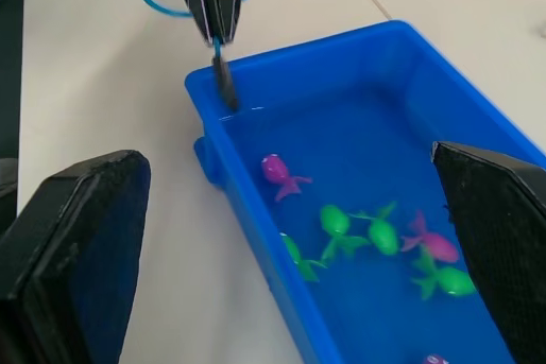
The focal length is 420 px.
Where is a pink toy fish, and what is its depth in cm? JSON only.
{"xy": [274, 169], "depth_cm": 30.2}
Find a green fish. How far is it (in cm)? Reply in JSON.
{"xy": [336, 223], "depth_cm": 28.0}
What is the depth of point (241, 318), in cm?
25.6
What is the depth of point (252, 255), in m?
0.277
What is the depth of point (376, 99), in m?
0.368
